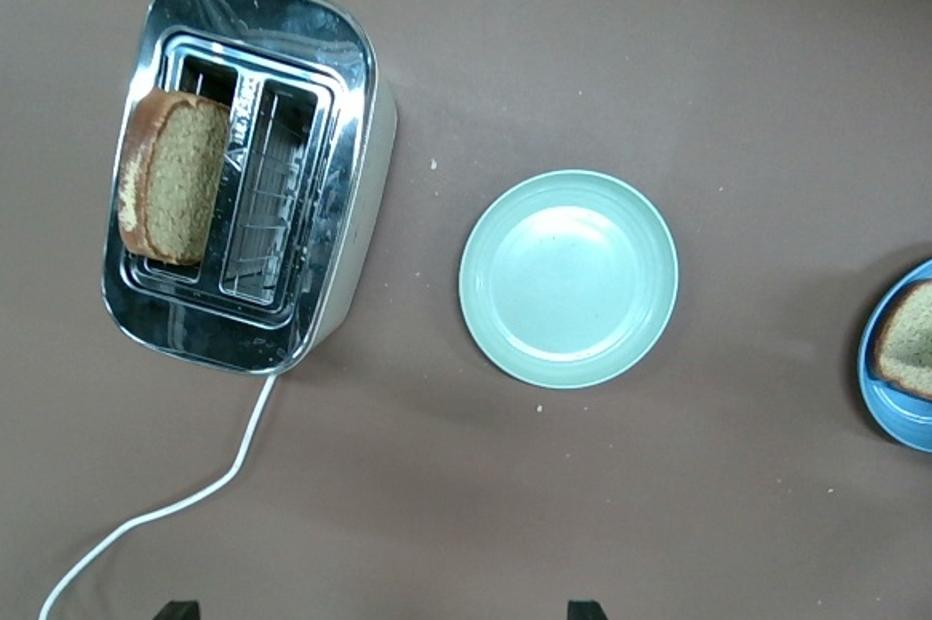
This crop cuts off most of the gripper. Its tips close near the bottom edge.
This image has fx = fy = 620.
- How far should I advance the hand so its fingertips are level with the bread slice @ x=176, y=133? Reply in plain English.
- 8.6 inches forward.
- Which way must you shift to be aligned with the bread slice @ x=176, y=133: left or right? Reply in plain English.
- Left, judging by the image.
- Along the approach axis, how far is the toaster ahead of the jaws? Reply in plain English.
- About 9.2 inches, forward only.
- Determine the lateral and vertical displacement of the end effector required to align it with the toaster in the gripper's frame. Reply in plain English.
- 3.3 inches left and 9.5 inches up should do it.
